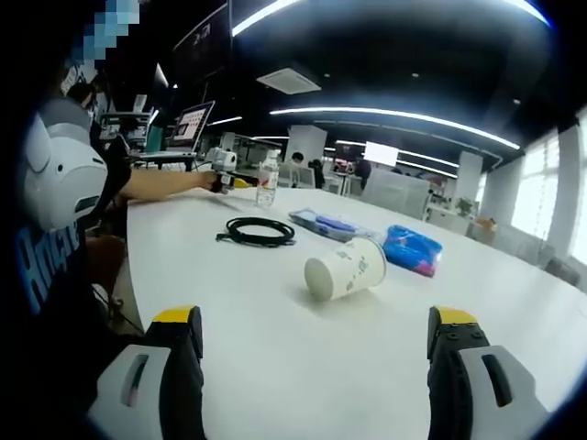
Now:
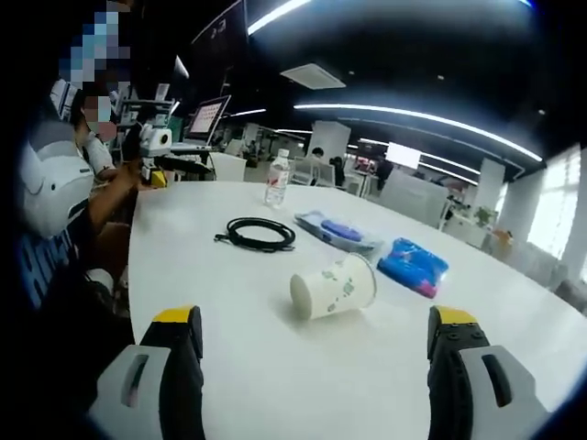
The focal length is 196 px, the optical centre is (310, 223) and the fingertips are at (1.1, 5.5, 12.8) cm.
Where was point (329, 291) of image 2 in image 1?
[346, 269]
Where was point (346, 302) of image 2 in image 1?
[361, 279]
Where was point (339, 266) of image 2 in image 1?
[351, 247]
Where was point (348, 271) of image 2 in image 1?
[360, 251]
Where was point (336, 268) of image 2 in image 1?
[348, 248]
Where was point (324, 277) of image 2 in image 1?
[339, 257]
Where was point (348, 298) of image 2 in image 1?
[363, 275]
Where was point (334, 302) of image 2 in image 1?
[351, 280]
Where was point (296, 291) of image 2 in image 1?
[313, 274]
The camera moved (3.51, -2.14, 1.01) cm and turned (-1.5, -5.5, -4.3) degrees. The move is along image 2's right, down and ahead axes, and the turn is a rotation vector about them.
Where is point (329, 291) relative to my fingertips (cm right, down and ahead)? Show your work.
Same point in image 1: (346, 269)
Lens distortion: small
With the camera's turn undone = (346, 269) rotated by (1.5, 5.5, 4.3) degrees = (362, 268)
Parallax in x = 362 - 329 = 33 px
Pixels from centre = 362 - 310 = 52 px
Depth = (focal length · move right - pixels from centre · move ahead) / parallax = (196 · 3.51 - 52 · 1.01) / 33 = (687.96 - 52.52) / 33 = 635.44 / 33 = 19.3 cm
Right of the camera ≈ 1.9 cm
Down from the camera ≈ 6.9 cm
Offset = (right, down, depth) - fingertips = (1.9, 6.9, 19.3) - (1.1, 5.5, 12.8) = (0.8, 1.4, 6.5) cm
Is that point where the fingertips would close? no
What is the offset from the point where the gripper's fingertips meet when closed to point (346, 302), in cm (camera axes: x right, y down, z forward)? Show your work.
Same point in image 1: (361, 279)
Lens distortion: small
With the camera's turn undone = (361, 279) rotated by (1.5, 5.5, 4.3) degrees = (377, 279)
Parallax in x = 377 - 346 = 31 px
Pixels from centre = 377 - 310 = 67 px
Depth = (focal length · move right - pixels from centre · move ahead) / parallax = (196 · 3.51 - 67 · 1.01) / 31 = (687.96 - 67.67) / 31 = 620.29 / 31 = 20.0 cm
Right of the camera ≈ 3.9 cm
Down from the camera ≈ 8.6 cm
Offset = (right, down, depth) - fingertips = (3.9, 8.6, 20.0) - (1.1, 5.5, 12.8) = (2.8, 3.1, 7.2) cm
Is that point where the fingertips would close? no
